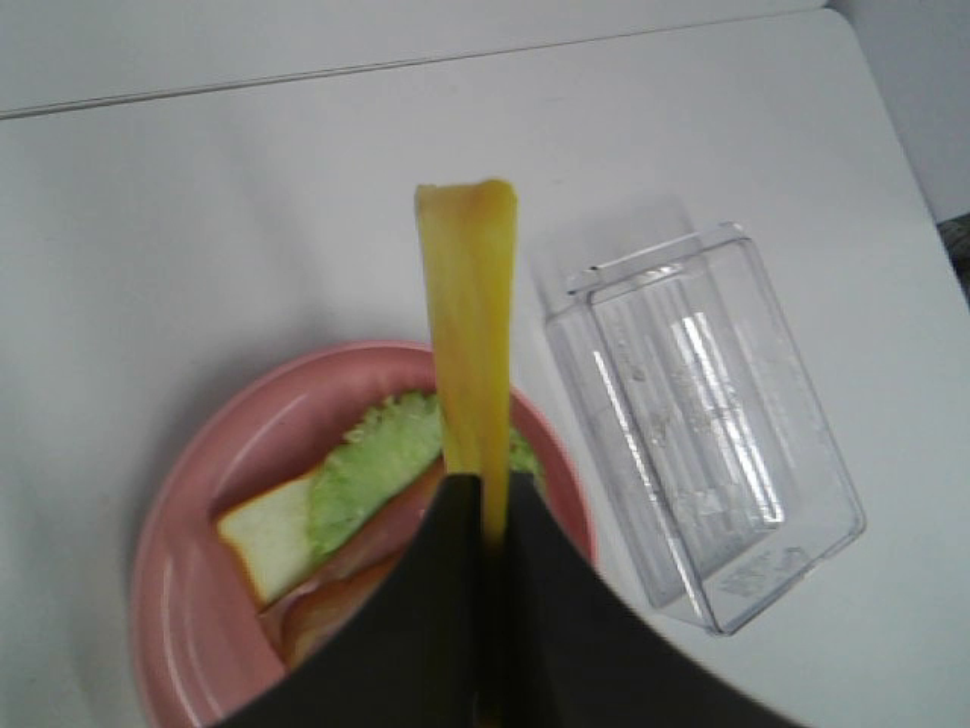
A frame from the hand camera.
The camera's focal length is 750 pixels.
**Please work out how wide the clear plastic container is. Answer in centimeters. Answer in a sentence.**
It measures about 14.0 centimetres.

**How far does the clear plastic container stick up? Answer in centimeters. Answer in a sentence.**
It stands 4.8 centimetres high.

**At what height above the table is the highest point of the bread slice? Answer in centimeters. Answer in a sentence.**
Its top is 2.8 centimetres up.

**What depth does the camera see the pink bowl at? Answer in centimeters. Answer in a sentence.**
The pink bowl sits about 30.4 centimetres away.

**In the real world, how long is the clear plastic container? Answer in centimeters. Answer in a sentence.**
I'd put the clear plastic container at 19.8 centimetres.

